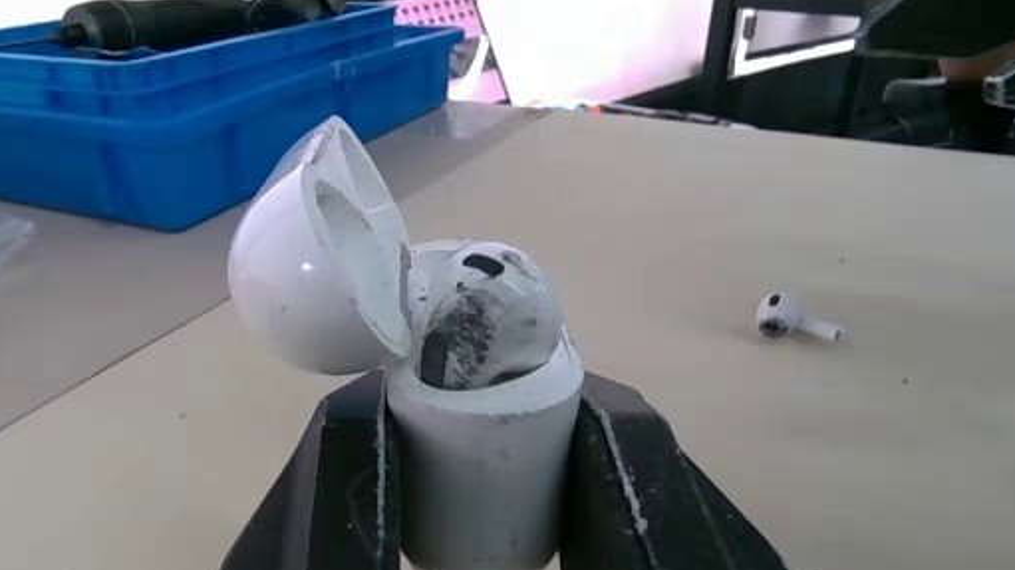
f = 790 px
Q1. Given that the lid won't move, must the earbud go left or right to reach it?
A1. left

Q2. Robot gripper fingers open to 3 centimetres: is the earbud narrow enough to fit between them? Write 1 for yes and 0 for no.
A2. 1

